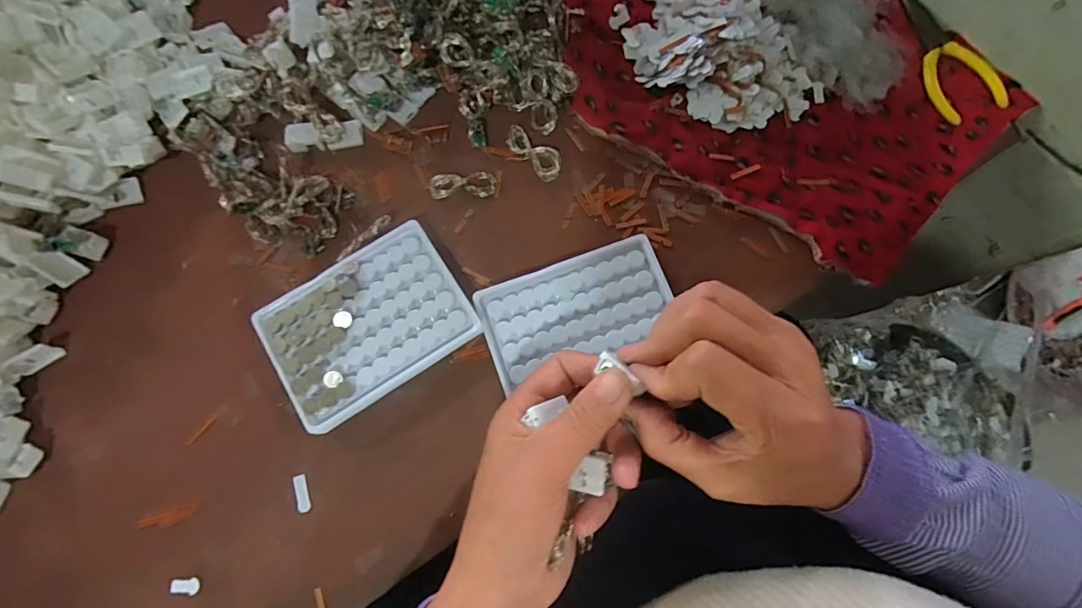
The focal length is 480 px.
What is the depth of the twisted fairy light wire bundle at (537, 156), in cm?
36.1
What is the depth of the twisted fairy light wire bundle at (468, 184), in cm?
36.1
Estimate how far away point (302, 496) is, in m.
0.315
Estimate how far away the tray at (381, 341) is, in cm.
33.2
